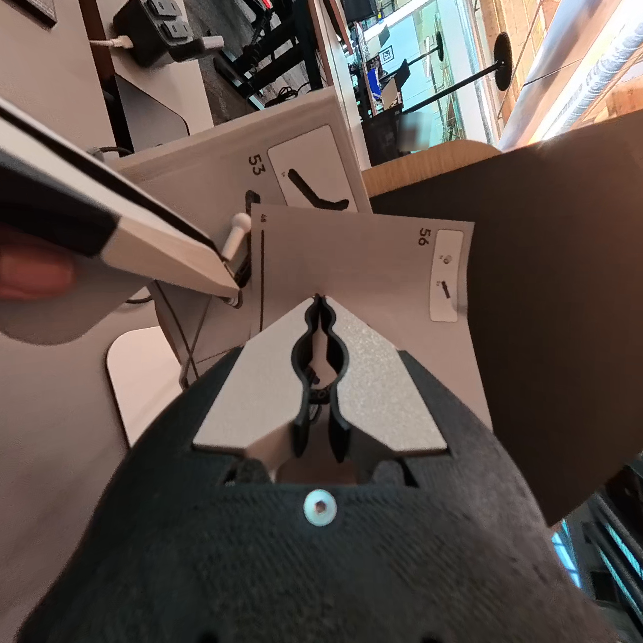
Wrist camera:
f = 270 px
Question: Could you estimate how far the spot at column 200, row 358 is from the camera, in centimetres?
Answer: ~14.8 centimetres

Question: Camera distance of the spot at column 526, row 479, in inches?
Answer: ~7.8 inches

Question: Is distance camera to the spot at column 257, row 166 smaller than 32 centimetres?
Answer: Yes

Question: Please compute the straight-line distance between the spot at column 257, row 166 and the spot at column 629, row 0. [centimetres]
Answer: ~407.2 centimetres

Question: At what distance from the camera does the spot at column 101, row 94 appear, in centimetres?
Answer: ~28.3 centimetres

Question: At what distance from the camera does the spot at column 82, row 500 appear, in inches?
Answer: ~8.0 inches

